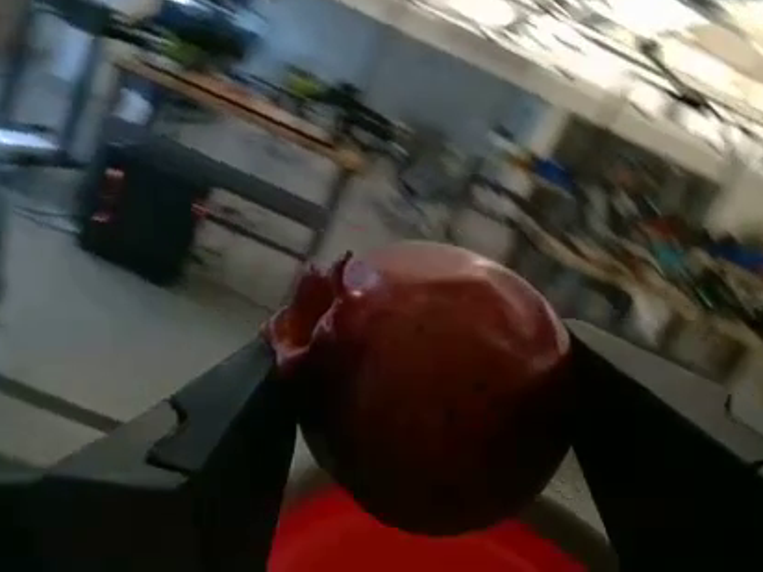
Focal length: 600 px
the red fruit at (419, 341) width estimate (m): 0.04
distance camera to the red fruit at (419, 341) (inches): 3
